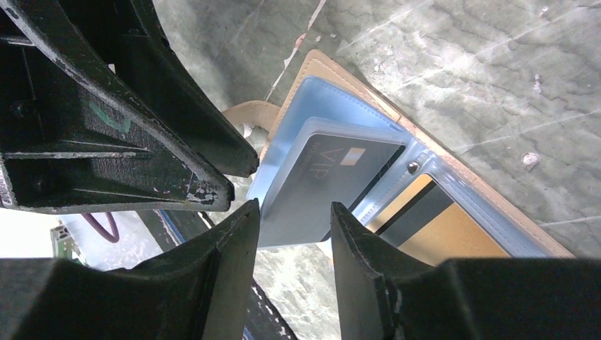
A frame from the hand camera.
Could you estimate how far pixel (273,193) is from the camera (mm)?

148 millimetres

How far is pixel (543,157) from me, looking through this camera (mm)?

118 millimetres

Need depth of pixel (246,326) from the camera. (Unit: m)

0.31 metres

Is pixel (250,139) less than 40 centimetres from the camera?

yes

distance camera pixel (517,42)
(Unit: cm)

11 centimetres

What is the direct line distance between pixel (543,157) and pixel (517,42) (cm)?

5 centimetres

